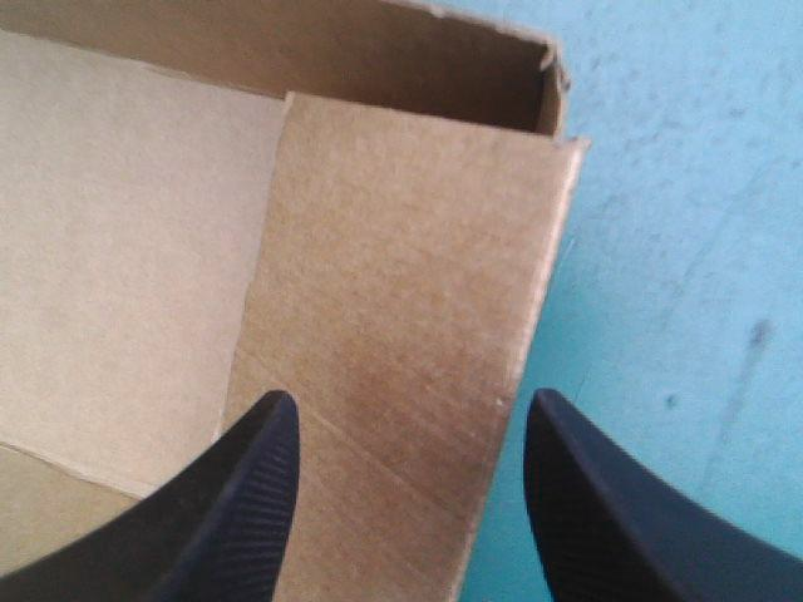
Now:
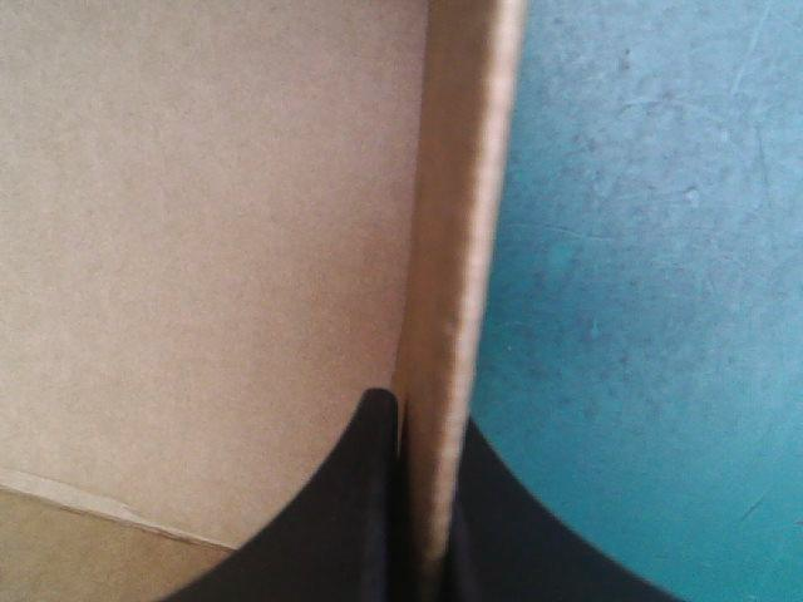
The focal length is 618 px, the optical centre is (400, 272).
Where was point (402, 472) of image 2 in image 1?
on the gripper
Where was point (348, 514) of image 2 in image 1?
on the gripper
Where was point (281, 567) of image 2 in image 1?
on the gripper
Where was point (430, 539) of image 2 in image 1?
on the gripper
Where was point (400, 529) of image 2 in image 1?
on the gripper
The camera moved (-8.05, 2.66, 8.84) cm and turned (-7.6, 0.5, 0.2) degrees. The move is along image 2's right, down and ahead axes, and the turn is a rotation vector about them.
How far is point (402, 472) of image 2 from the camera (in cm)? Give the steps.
Match in image 1: it moves with the camera, so can't triangulate
Estimated depth ≈ 10.9 cm
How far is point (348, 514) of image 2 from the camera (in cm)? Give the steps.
Match in image 1: it moves with the camera, so can't triangulate
Estimated depth ≈ 7.7 cm
